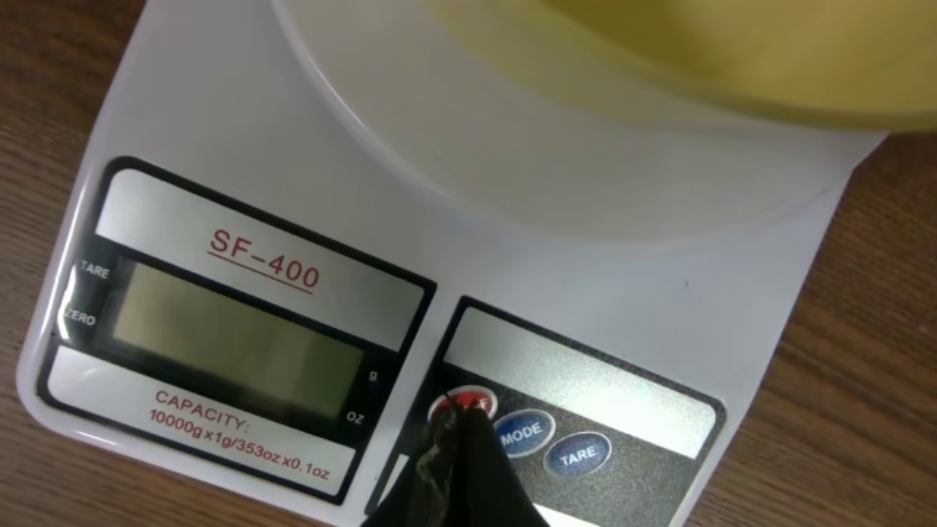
dist the LCD display near (233,325) to the scale near (220,101): 45 millimetres
width (the LCD display): 17 millimetres
the LCD display depth (from camera): 99 millimetres
